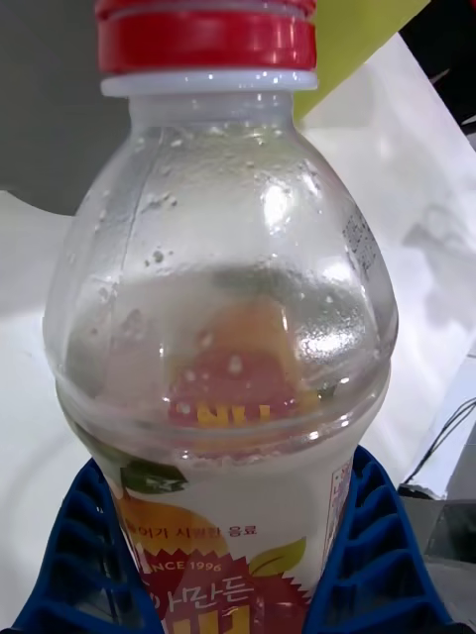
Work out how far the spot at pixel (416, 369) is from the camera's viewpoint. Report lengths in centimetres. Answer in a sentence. The spot at pixel (416, 369) sits 52.2 cm from the camera.
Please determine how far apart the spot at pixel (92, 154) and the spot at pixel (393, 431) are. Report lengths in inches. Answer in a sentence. A straight line from the spot at pixel (92, 154) to the spot at pixel (393, 431) would be 17.0 in long.
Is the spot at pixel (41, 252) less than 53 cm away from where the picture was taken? yes
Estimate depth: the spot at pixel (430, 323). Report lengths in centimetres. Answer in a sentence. Looking through the camera, the spot at pixel (430, 323) is about 56.8 cm away.
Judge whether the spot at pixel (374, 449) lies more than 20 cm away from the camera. yes
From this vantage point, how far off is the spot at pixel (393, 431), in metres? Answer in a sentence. From the viewpoint of this photo, the spot at pixel (393, 431) is 0.469 m away.
